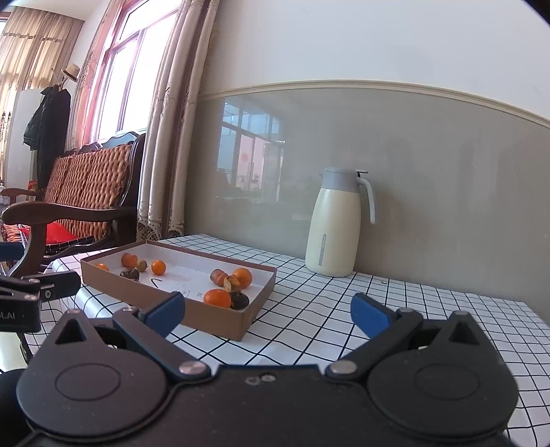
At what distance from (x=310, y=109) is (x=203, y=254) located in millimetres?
551

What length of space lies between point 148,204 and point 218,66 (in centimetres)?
64.2

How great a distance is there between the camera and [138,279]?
45.1 centimetres

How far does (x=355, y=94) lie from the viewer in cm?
66.8

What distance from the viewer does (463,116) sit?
519mm

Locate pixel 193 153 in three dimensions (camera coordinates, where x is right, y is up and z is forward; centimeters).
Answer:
(-30.7, 32.4, 97.6)

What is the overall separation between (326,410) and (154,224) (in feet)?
3.179

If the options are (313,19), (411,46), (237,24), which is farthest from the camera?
(237,24)

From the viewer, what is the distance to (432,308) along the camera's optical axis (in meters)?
0.464

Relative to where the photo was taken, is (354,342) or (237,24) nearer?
(354,342)

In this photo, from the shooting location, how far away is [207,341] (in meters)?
0.313

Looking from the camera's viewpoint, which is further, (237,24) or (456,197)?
(237,24)

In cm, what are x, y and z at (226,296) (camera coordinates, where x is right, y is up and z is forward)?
(-6.5, -9.8, 38.6)

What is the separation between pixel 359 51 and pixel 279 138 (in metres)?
0.419

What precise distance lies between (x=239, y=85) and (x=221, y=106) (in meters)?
0.107

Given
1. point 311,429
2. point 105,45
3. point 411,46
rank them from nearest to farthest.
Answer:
1. point 311,429
2. point 411,46
3. point 105,45

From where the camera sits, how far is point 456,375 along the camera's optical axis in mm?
44

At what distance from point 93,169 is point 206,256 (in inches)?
44.26

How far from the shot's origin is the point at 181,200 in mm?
939

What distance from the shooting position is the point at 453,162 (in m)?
0.557

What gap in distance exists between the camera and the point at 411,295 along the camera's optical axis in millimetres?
536

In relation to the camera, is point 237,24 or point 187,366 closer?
point 187,366

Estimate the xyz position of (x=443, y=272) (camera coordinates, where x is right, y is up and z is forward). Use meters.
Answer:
(0.492, -0.109, 0.595)
